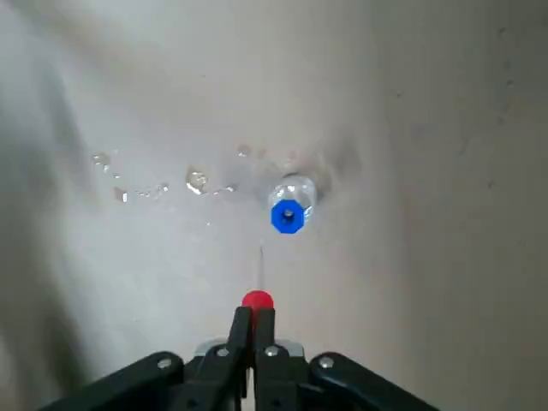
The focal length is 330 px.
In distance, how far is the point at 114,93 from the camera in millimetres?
446

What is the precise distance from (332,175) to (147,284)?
0.328 m

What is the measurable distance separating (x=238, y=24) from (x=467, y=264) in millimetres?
419

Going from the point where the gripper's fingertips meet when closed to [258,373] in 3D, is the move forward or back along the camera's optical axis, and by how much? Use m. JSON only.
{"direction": "back", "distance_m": 0.059}

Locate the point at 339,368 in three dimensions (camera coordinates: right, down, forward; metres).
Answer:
(0.019, 0.048, 0.098)

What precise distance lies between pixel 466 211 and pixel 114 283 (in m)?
0.520

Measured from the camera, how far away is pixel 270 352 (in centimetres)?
10.8

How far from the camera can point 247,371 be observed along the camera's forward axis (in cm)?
12.1

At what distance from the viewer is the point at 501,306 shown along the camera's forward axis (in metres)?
0.436

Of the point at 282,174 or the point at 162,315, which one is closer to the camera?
the point at 282,174

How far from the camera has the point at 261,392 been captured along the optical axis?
0.081 m

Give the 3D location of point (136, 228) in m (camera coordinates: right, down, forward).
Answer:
(-0.206, 0.032, 0.492)

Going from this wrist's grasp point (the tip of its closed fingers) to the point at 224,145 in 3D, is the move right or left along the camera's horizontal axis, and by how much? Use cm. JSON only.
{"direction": "left", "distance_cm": 5.8}

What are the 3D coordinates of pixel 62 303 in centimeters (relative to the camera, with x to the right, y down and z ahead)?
(-35.6, 16.1, 54.9)

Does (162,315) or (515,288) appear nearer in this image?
(515,288)

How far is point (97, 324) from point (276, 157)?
0.412 m

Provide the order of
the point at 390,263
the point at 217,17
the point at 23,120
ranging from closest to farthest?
the point at 217,17 → the point at 390,263 → the point at 23,120

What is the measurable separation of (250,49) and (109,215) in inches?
12.32

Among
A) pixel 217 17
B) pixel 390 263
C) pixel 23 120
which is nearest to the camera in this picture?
pixel 217 17

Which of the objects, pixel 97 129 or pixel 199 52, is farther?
pixel 97 129

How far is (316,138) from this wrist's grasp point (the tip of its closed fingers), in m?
0.305

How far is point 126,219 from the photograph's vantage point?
0.491 meters

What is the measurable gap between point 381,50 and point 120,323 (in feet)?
1.817

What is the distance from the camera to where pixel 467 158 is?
1.302 feet

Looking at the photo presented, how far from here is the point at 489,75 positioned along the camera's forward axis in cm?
37.2

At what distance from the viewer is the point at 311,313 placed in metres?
0.482

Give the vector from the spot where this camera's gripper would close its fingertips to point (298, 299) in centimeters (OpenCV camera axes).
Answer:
(4.2, 7.9, 32.4)
